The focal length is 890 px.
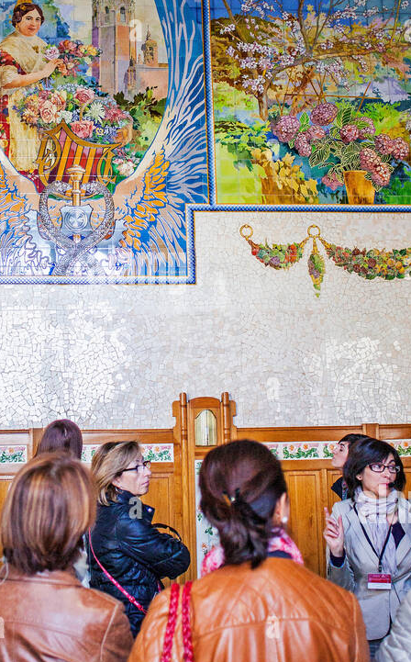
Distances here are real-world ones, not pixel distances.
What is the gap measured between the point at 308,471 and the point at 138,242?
2.32 metres

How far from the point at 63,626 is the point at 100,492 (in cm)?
141

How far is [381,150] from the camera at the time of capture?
7.80 m

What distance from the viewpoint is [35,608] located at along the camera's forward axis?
2.18 metres

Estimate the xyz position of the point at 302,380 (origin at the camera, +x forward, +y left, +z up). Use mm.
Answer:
(7410, -789, -405)

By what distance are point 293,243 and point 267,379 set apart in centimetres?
117

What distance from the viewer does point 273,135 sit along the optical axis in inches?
302

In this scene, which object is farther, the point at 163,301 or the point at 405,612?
the point at 163,301

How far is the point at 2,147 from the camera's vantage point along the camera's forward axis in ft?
23.9

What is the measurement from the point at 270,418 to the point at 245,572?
5284 millimetres

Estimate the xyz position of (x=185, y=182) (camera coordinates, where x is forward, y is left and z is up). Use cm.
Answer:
(749, 17, 125)

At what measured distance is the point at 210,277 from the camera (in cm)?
744

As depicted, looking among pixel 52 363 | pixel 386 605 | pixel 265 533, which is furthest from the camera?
pixel 52 363

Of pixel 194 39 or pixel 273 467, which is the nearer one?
pixel 273 467

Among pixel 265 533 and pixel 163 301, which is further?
pixel 163 301

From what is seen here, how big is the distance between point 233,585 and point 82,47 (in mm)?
6357

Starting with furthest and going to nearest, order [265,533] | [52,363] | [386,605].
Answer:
[52,363] → [386,605] → [265,533]

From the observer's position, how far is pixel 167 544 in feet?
11.6

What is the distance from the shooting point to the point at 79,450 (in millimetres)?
4267

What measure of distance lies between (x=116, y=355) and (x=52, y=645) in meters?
5.08

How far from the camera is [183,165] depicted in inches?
296

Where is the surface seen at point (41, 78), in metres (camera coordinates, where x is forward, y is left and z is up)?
(7.43, 1.39, 2.14)

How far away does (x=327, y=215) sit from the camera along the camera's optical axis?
7.65 m
